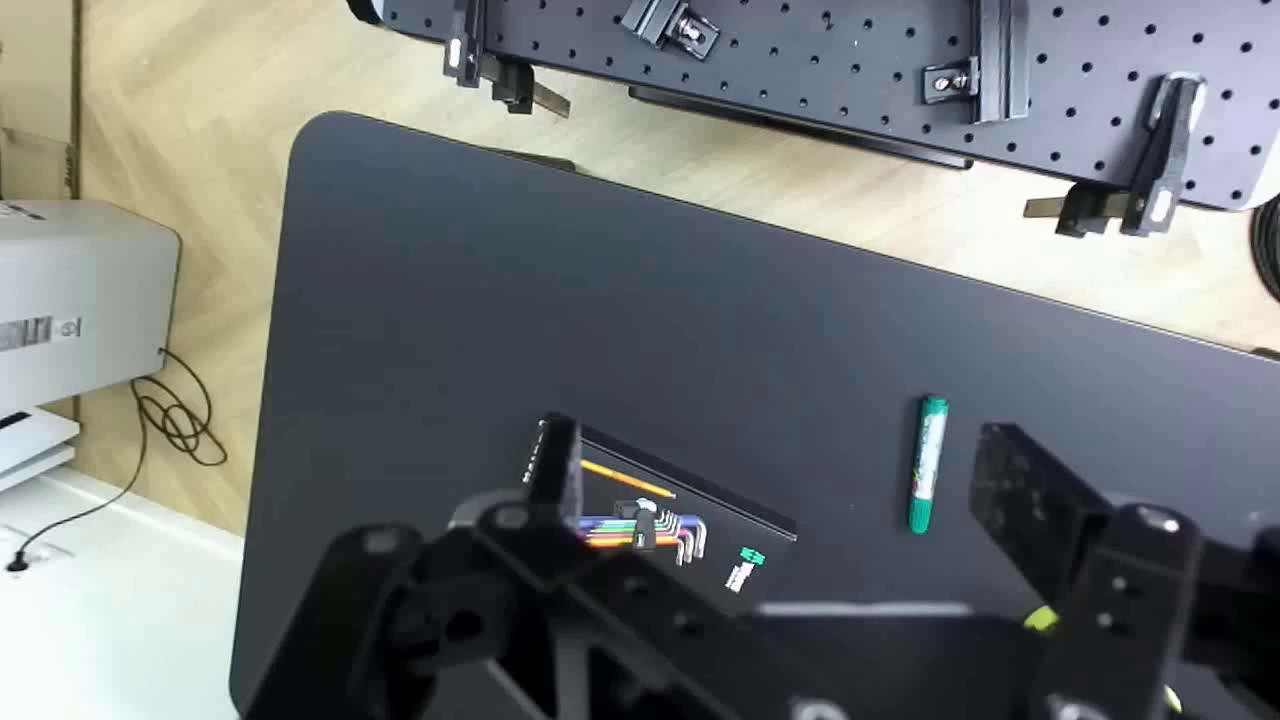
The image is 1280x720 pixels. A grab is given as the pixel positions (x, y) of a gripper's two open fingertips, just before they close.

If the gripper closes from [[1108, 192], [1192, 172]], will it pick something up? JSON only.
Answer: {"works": true}

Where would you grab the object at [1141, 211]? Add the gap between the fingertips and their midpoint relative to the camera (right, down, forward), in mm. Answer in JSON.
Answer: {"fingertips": [[1124, 153], [1192, 164]], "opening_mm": 43, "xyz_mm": [353, -141, 504]}

